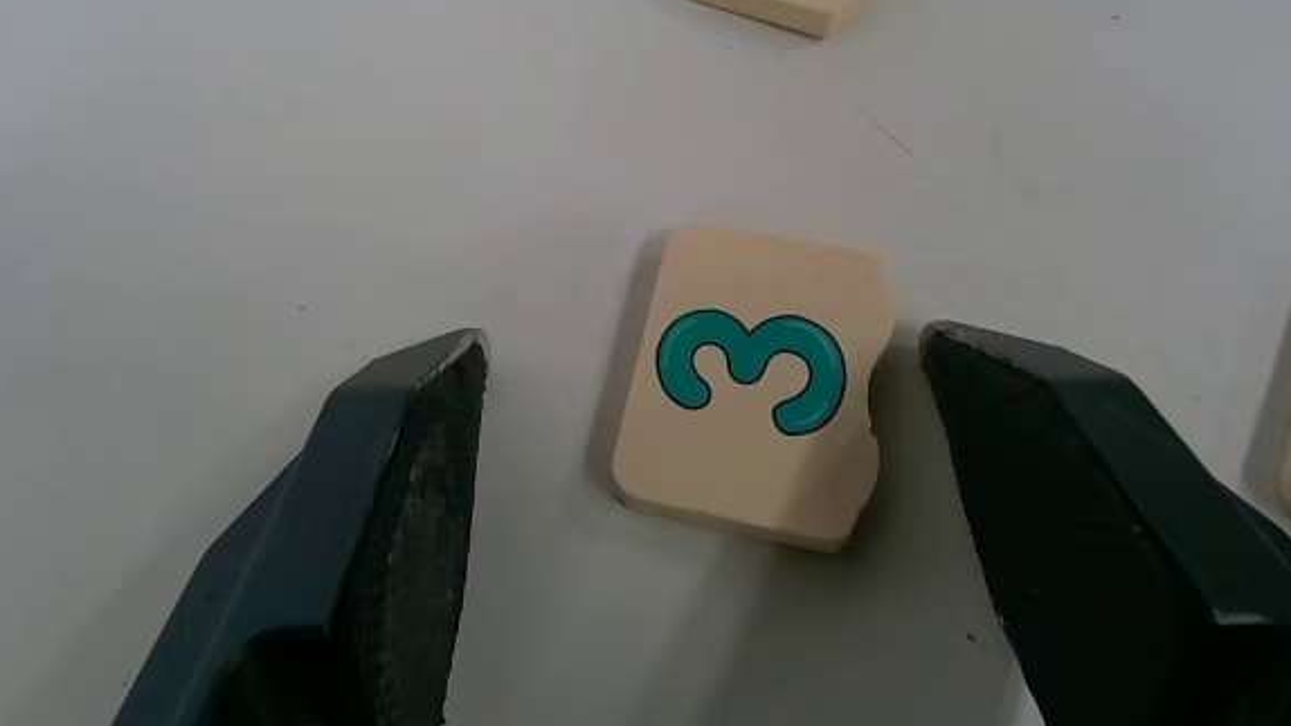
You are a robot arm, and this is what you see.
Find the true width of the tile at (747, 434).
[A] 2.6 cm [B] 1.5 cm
A

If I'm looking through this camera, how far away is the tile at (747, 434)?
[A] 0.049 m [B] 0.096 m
B

